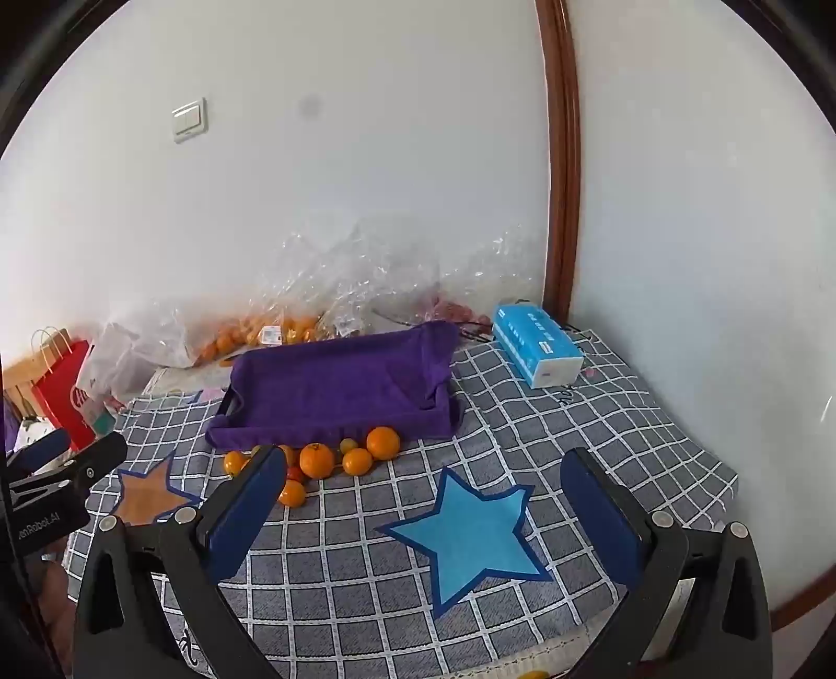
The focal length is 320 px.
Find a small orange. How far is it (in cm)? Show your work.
Position in the image: (381, 442)
Endpoints: (366, 443), (399, 443)
Apparent span = 399 - 366 = 33 px
Physical span ~ 3.9 cm
Depth = focal length * physical span / apparent span = 320 * 3.9 / 33 = 37.8 cm
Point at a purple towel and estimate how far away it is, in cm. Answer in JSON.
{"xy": [326, 392], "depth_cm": 47.0}
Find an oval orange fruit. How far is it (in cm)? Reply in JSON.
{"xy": [233, 460], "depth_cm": 33.2}
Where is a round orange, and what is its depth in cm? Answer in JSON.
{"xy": [291, 496], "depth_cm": 30.2}
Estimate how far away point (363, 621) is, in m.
0.207
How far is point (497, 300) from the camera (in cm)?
64.6
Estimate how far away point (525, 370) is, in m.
0.458
